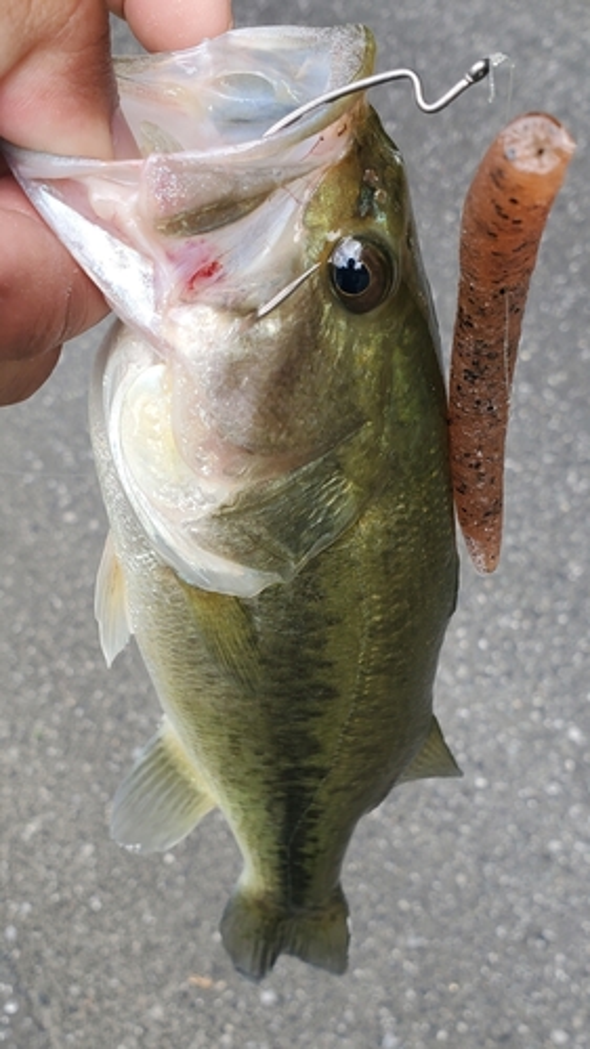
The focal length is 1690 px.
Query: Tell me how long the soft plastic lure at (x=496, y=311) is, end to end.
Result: 7.9 cm
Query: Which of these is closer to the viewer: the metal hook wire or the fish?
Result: The metal hook wire
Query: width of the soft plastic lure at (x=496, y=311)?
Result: 1.1 cm
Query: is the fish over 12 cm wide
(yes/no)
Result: No
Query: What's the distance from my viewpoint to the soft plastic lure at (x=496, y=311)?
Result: 29.8 cm
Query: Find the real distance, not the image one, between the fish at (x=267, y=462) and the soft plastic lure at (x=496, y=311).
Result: 5.9 cm
